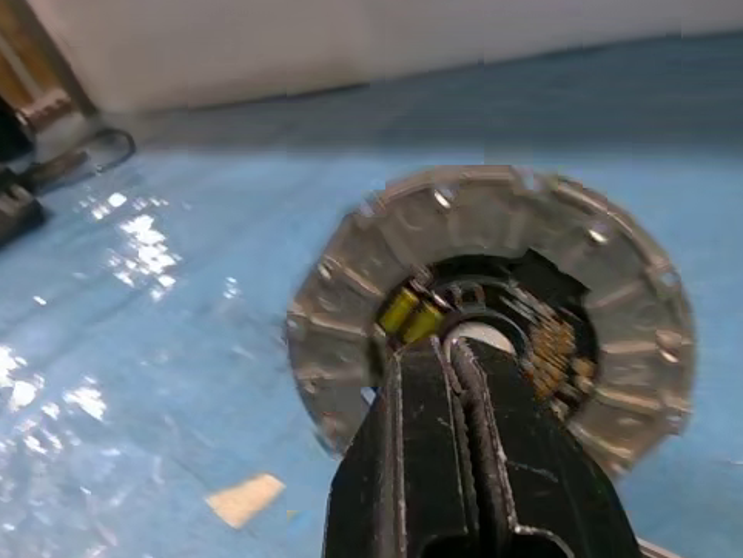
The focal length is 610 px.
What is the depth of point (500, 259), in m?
0.117
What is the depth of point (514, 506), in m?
0.061
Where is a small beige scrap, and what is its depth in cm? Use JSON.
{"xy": [245, 500], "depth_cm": 25.0}
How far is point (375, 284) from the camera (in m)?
0.116
